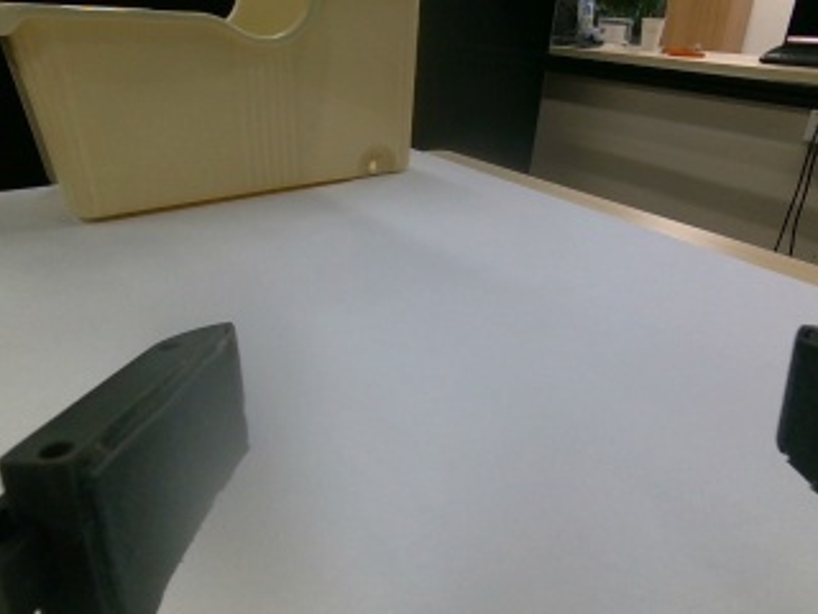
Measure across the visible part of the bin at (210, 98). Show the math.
True size ≈ 33.3 cm
Edges: (27, 111), (413, 107)
Size in pixels = √((413 − 27)² + (111 − 107)²) = 386 px
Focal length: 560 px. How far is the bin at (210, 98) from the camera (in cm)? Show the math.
Depth = focal length × true size / size in pixels = 560 × 33.3 / 386 = 48.3 cm
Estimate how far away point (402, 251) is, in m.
0.424
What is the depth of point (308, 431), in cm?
24.7
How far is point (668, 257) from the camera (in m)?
0.433
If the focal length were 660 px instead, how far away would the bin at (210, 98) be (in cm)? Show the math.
Depth = focal length × true size / size in pixels = 660 × 33.3 / 386 = 56.9 cm
